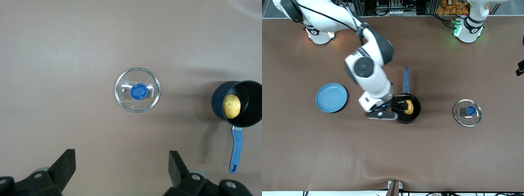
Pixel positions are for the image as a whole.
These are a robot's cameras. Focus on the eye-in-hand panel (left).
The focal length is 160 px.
Query: For alignment with the lid near 137,89, what lateral step should the arm take?
Result: 2.9 cm to the right
Query: Is moving up or moving down in the wrist cam view what aims the gripper at the lid near 137,89?
Result: up
Query: Along the approach direction, how far must the gripper still advance to reach the lid near 137,89?
Result: 41.1 cm
